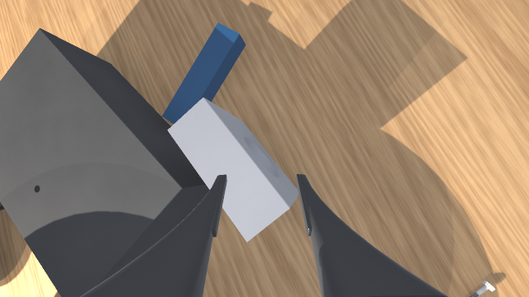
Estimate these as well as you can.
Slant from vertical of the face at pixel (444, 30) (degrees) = 90 deg
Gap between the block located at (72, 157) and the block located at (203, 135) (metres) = 0.019 m
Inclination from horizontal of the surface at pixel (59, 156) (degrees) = 0 deg
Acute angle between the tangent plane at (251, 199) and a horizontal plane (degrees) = 0 deg
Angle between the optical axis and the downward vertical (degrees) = 14 deg
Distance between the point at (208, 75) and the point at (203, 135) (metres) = 0.095 m
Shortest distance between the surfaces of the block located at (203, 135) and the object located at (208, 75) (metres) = 0.030 m
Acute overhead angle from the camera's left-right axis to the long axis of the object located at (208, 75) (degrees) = 57 deg
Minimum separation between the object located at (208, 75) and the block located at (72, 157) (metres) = 0.007 m
